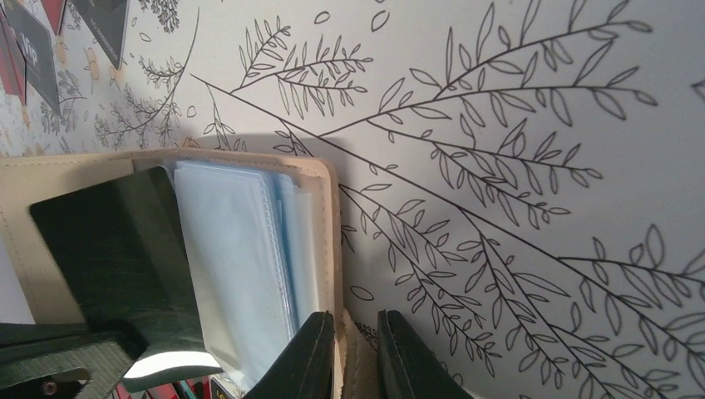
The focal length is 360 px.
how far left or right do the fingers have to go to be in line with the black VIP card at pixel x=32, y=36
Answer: left: 21.2 cm
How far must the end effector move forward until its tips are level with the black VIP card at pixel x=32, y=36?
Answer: 17.3 cm
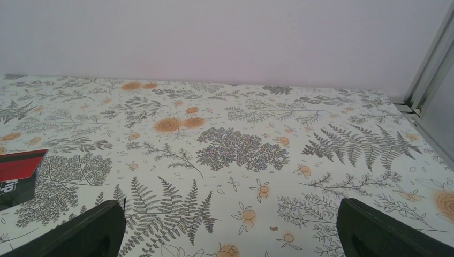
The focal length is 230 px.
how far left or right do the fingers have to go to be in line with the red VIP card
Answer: left: 27.7 cm
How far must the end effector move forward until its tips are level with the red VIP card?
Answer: 16.9 cm
